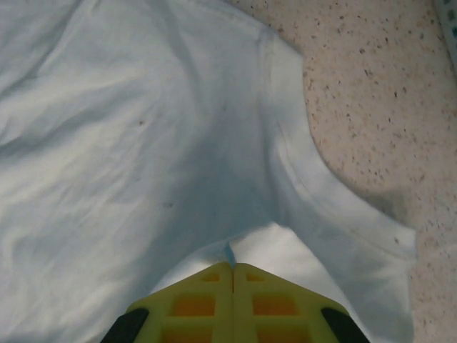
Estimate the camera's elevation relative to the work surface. Approx. 21.0 centimeters
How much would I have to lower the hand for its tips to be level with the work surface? Approx. 12.3 centimeters
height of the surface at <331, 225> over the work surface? Approx. 0.0 centimeters
